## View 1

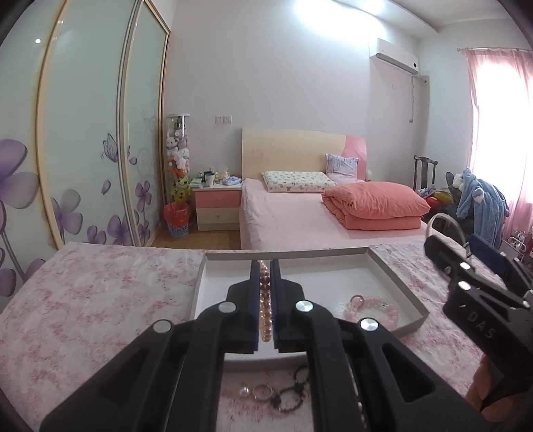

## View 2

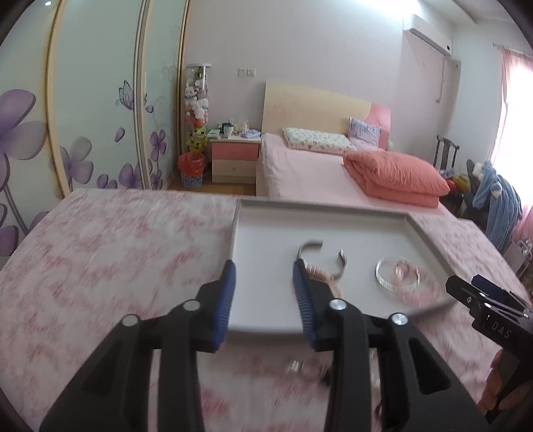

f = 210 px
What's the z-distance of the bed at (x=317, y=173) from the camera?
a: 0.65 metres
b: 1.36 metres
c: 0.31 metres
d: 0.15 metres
b
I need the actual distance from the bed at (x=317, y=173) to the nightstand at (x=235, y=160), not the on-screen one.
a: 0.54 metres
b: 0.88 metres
b
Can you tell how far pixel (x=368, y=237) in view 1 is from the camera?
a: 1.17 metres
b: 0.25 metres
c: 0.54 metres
a
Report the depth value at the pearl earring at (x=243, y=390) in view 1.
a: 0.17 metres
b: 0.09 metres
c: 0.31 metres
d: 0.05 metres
a
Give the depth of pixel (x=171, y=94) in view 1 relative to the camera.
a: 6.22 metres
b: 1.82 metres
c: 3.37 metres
b
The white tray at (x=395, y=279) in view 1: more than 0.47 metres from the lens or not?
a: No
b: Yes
a
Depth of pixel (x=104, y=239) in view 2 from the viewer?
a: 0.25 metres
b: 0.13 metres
a
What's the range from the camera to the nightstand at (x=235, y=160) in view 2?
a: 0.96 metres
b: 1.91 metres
b
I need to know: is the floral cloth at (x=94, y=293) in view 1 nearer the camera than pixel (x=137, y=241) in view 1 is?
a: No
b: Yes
b
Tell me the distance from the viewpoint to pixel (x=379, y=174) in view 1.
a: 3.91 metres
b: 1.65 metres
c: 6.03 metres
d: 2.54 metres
d
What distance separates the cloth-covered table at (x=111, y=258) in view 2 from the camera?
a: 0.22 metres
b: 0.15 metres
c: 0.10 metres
a
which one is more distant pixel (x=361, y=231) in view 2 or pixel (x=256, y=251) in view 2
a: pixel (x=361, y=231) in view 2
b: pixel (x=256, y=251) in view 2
a
